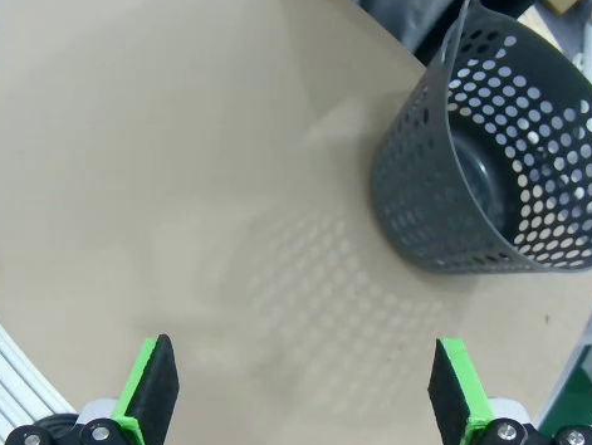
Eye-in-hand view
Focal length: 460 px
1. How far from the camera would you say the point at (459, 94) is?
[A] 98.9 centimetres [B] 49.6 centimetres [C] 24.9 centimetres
[B]
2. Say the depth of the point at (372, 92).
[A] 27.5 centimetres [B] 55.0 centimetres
[B]
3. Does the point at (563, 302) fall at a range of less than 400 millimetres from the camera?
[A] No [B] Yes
[A]
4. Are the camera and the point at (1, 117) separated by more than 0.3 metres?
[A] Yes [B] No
[A]
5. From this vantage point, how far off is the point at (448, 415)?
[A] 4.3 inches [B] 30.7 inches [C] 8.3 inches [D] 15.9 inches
[A]
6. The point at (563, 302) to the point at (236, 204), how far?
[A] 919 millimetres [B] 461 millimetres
[B]
